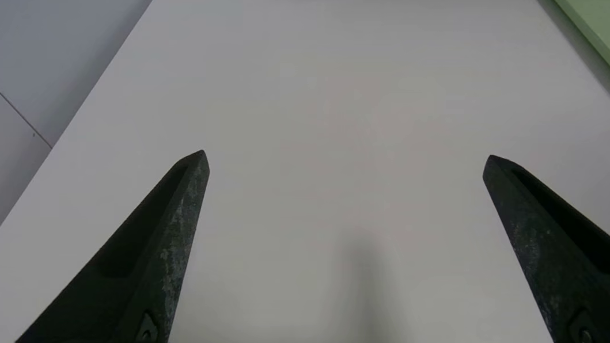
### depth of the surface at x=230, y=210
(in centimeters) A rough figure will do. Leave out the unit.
23

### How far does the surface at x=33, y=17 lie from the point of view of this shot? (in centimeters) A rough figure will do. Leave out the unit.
30

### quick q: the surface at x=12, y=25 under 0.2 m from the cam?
No.

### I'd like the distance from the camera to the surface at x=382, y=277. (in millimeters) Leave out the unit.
189

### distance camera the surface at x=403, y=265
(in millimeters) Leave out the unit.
192

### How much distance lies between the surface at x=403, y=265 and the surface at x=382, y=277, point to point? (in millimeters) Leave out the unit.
13

